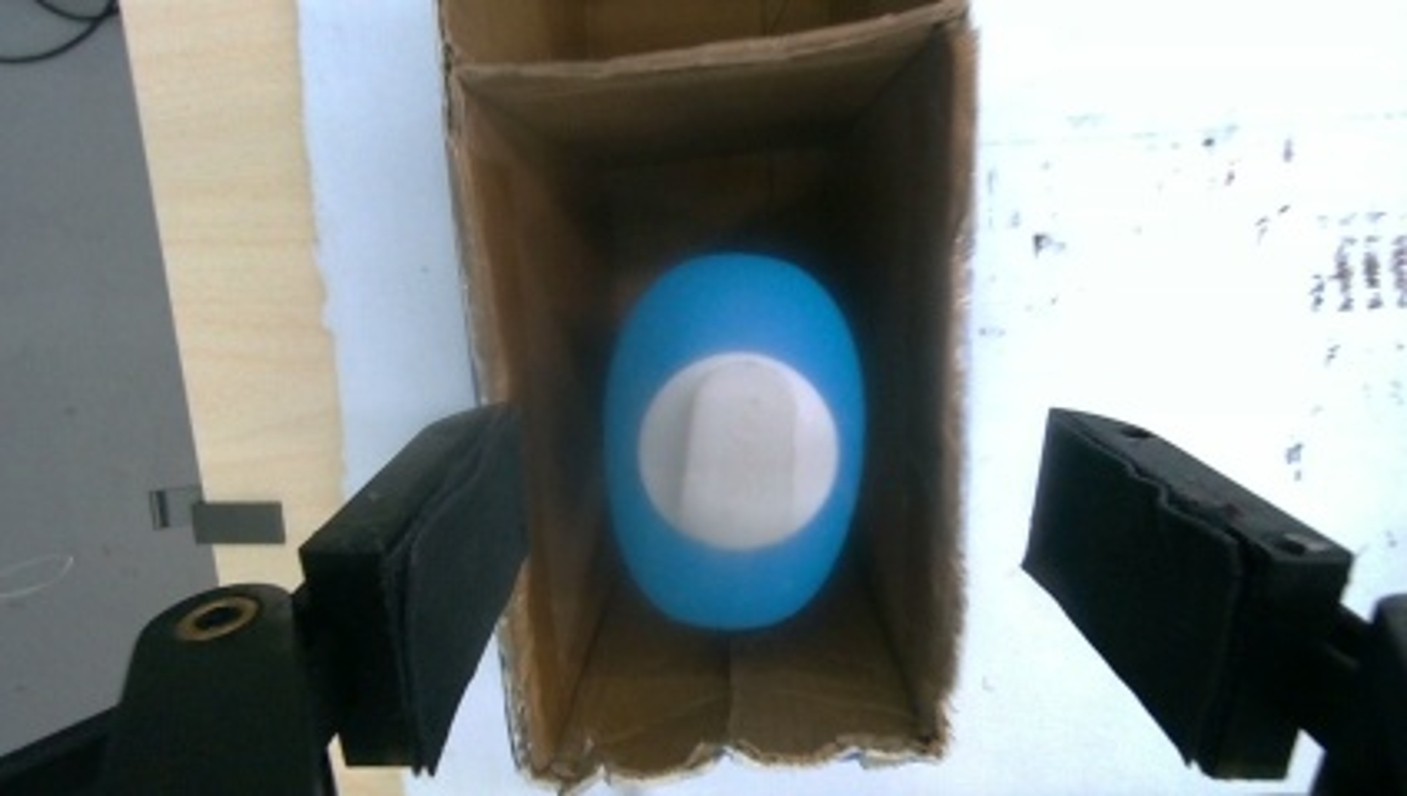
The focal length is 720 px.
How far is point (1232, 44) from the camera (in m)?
0.283
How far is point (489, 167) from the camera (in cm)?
14.8
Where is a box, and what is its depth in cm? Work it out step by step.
Pixel: (628, 91)
Endpoints: (489, 393), (960, 393)
Span in the image = 960 − 489 = 471 px
Real span ≈ 9.6 cm
Distance from the camera = focal length × real span ÷ span in the image = 720 × 9.6 ÷ 471 = 14.7 cm
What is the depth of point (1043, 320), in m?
0.301
